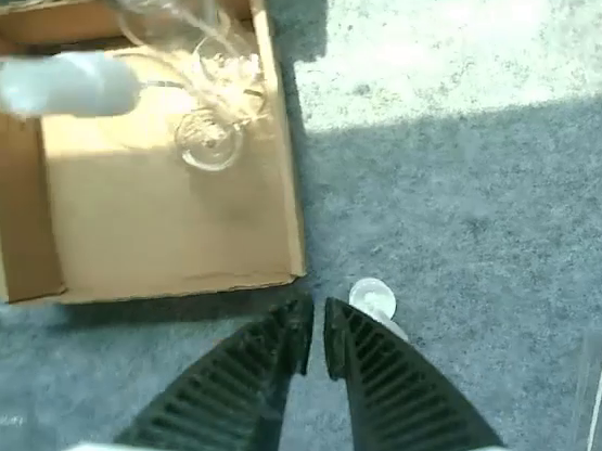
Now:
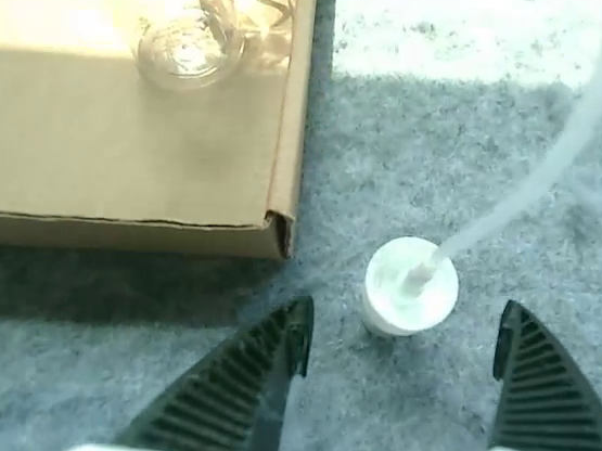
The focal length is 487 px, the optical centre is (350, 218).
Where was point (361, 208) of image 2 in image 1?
[342, 231]
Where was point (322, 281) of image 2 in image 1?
[327, 279]
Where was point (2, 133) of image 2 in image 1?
[114, 225]
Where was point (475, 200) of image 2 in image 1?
[410, 214]
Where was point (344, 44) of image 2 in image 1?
[309, 115]
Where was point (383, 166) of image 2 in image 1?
[351, 201]
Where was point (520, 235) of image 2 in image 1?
[439, 233]
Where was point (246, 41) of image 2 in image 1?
[244, 128]
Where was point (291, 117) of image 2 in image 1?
[290, 221]
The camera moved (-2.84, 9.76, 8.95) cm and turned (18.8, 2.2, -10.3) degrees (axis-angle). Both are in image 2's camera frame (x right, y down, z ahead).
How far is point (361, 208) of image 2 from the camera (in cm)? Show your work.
Same point in image 1: (342, 231)
Lens distortion: small
With the camera's turn undone = (342, 231) rotated by (-18.8, -2.2, 10.3) degrees = (305, 394)
Parallax in y = 394 - 208 = 186 px
Pixels from centre = 394 - 218 = 176 px
Depth = (focal length * move down - pixels from centre * move ahead) / parallax = (487 * 9.76 - 176 * 8.95) / 186 = (4753.12 - 1575.2) / 186 = 3177.92 / 186 = 17.1 cm
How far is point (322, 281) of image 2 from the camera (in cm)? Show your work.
Same point in image 1: (327, 279)
Lens distortion: small
With the camera's turn undone = (327, 279) rotated by (-18.8, -2.2, 10.3) degrees = (278, 447)
Parallax in y = 447 - 281 = 166 px
Pixels from centre = 447 - 218 = 229 px
Depth = (focal length * move down - pixels from centre * move ahead) / parallax = (487 * 9.76 - 229 * 8.95) / 166 = (4753.12 - 2049.55) / 166 = 2703.57 / 166 = 16.3 cm
